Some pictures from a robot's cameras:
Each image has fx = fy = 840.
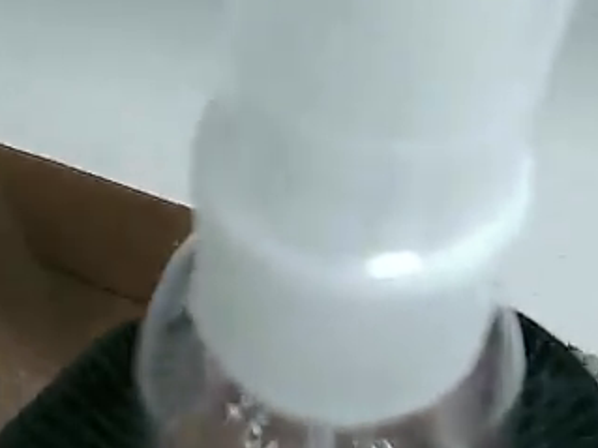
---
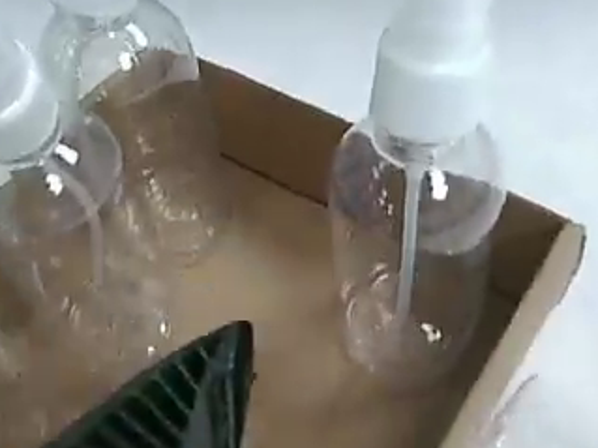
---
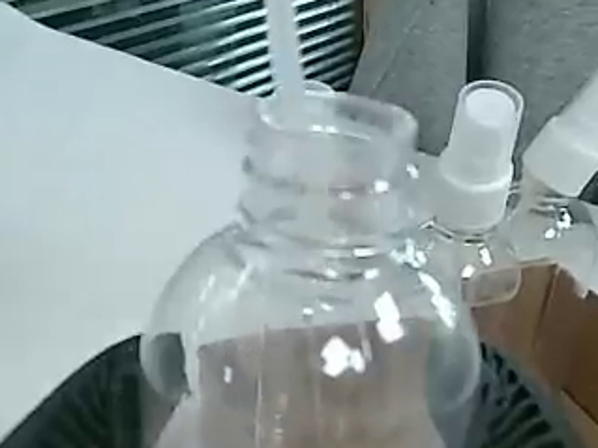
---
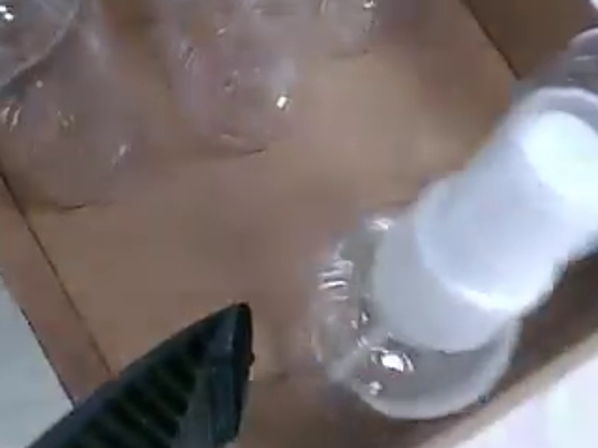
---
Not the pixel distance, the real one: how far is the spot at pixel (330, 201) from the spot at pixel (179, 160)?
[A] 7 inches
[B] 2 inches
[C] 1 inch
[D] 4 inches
[B] 2 inches
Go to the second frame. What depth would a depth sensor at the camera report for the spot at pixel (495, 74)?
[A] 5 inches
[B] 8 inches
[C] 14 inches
[C] 14 inches
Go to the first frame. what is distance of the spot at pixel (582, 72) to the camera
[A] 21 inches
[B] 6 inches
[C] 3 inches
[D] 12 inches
[D] 12 inches
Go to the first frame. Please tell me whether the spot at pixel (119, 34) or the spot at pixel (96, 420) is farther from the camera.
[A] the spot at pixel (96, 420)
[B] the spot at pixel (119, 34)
[B] the spot at pixel (119, 34)
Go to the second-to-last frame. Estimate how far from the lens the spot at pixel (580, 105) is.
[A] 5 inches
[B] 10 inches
[B] 10 inches
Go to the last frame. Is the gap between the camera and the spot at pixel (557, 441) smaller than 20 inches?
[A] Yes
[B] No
[A] Yes
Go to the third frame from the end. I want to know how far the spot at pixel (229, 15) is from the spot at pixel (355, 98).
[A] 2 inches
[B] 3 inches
[B] 3 inches
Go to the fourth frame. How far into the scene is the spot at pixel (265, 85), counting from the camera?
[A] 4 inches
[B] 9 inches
[B] 9 inches
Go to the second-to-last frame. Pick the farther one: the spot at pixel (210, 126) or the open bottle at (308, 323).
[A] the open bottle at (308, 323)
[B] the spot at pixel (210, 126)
[B] the spot at pixel (210, 126)
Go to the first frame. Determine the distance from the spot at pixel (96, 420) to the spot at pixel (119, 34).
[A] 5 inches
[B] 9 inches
[B] 9 inches
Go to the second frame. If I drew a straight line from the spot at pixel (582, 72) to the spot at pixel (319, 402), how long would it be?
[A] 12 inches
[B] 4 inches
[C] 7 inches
[C] 7 inches
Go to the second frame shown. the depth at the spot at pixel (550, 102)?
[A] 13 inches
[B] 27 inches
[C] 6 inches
[A] 13 inches
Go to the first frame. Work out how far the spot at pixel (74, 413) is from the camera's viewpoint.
4 inches
